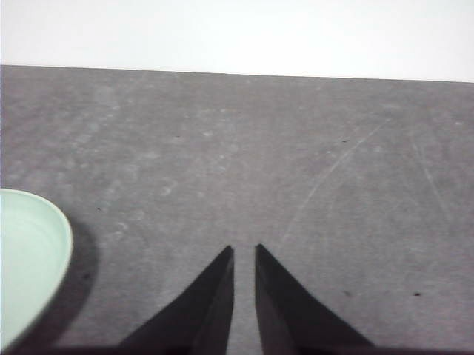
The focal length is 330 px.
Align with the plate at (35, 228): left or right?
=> left
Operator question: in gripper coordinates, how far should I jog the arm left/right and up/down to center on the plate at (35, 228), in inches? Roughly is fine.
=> left 7, down 3
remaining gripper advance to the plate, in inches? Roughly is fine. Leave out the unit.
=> 6
